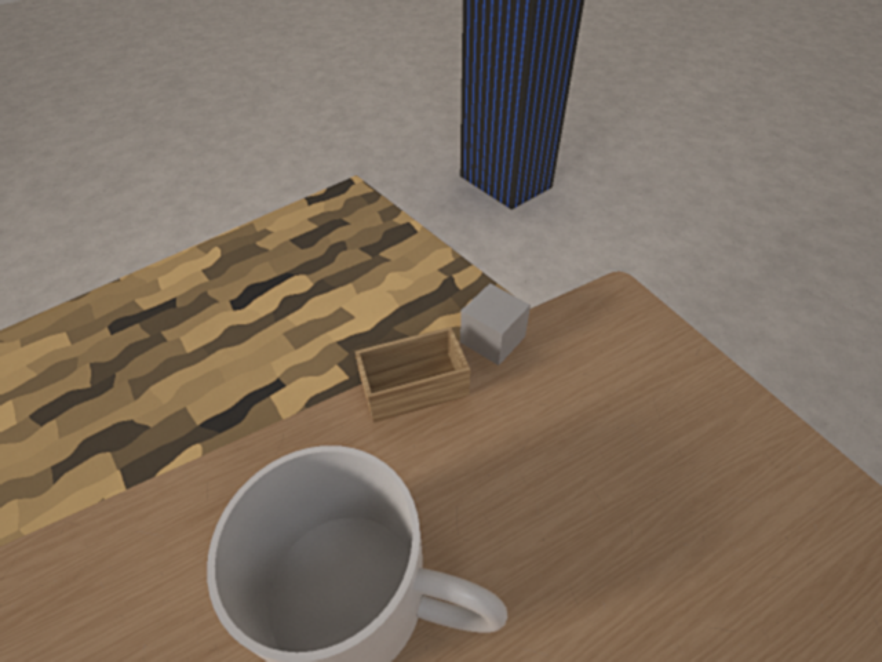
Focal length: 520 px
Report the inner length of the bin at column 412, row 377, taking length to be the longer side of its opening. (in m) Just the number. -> 0.063
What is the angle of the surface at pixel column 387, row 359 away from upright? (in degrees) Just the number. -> 0
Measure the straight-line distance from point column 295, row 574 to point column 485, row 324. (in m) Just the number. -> 0.191
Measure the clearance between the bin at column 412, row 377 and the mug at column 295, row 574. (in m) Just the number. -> 0.061
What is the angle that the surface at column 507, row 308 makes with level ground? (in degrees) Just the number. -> 0
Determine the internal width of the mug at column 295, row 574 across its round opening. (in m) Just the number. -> 0.082
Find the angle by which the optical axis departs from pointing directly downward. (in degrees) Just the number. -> 41
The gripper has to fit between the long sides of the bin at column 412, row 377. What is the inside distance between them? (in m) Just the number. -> 0.034
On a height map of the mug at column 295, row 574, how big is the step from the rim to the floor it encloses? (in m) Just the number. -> 0.077
